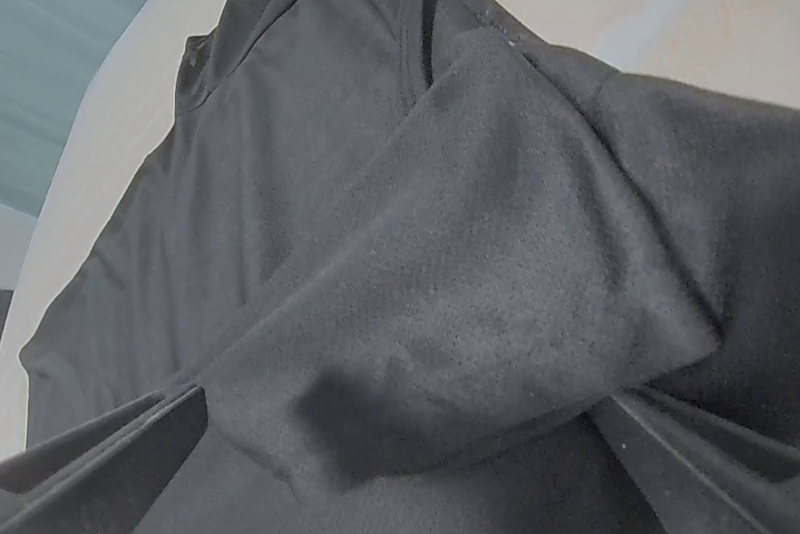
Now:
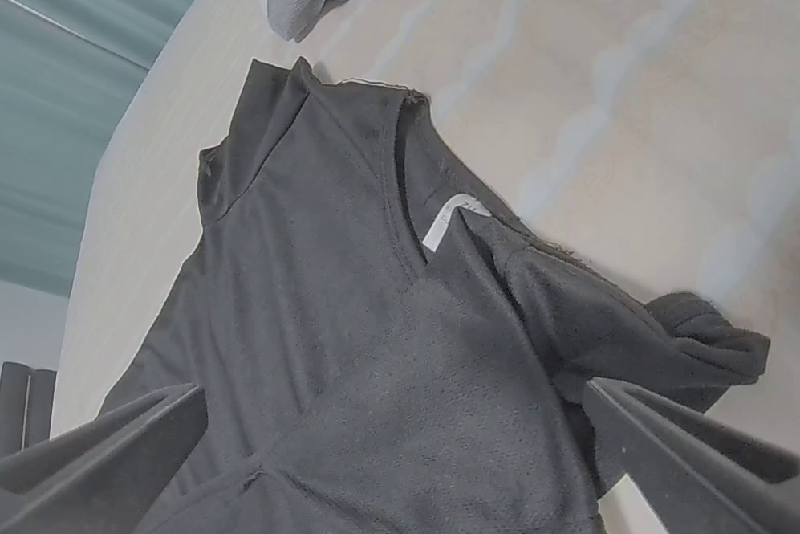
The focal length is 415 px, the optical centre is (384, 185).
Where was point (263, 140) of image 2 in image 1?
[260, 18]
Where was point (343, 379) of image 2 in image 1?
[311, 281]
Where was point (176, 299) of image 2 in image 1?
[132, 197]
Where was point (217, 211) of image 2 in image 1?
[194, 101]
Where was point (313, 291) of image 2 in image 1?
[289, 177]
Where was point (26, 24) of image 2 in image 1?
out of view
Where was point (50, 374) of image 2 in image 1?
[9, 294]
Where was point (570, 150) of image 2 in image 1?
[666, 1]
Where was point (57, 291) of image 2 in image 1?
[29, 209]
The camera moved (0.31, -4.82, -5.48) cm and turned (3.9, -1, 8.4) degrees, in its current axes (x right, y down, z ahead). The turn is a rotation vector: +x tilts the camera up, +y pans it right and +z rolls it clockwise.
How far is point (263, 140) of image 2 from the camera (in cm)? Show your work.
In image 1: (260, 18)
Lens distortion: too large to triangulate
Estimated depth: about 35.0 cm
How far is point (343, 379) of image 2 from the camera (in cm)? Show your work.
In image 1: (311, 281)
Lens distortion: too large to triangulate
Estimated depth: about 18.5 cm
